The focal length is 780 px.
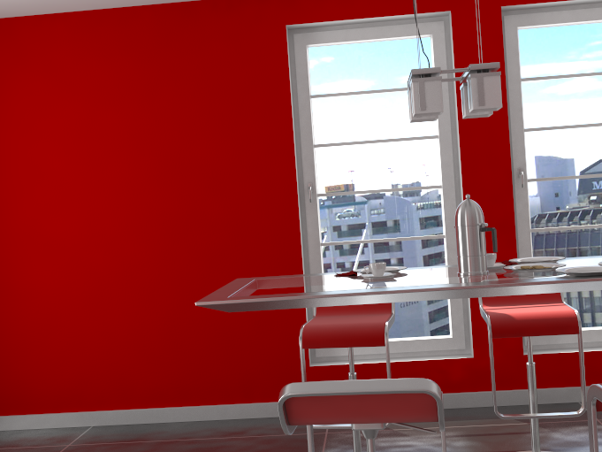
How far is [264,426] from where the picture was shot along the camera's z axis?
4658mm

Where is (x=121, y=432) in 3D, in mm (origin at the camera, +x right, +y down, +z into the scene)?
(-1087, 1248, 4772)

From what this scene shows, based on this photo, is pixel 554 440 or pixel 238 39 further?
pixel 238 39

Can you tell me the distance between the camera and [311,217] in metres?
4.93

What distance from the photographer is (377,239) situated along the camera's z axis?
4.91 metres

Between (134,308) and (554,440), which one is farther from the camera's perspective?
(134,308)

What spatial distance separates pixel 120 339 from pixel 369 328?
206cm

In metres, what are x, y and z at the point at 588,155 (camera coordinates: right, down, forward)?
(1.76, -0.43, 4.78)

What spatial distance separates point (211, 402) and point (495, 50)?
2.76 m

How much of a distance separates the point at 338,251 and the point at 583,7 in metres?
2.12

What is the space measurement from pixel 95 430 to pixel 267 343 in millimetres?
1182

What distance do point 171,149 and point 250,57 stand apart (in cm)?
75

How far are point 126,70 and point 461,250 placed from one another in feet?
9.43

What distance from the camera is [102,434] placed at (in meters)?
4.74

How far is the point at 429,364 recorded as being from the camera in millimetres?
4781

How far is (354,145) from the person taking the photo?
16.1ft

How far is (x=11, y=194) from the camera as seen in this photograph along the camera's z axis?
16.3ft

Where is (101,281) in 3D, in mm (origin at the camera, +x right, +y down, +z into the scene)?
(-1254, 349, 4940)

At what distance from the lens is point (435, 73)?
2705 millimetres

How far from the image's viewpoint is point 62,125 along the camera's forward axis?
493cm

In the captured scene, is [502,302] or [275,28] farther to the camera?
[275,28]
